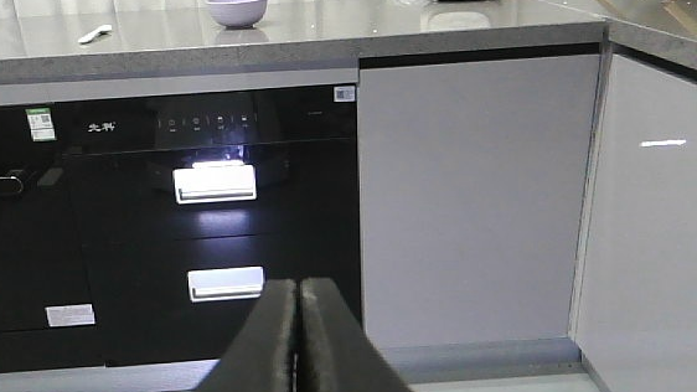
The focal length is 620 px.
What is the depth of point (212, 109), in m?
1.20
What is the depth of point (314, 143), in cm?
123.8
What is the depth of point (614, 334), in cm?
122.0
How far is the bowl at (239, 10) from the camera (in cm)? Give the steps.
Real size ≈ 11.0 cm
Opposite edges: (211, 14), (264, 8)
Size in the image = √((264 - 211)² + (14 - 8)²) = 53 px
Distance from the camera = focal length × real size / size in the image = 620 × 11.0 / 53 = 128.7 cm
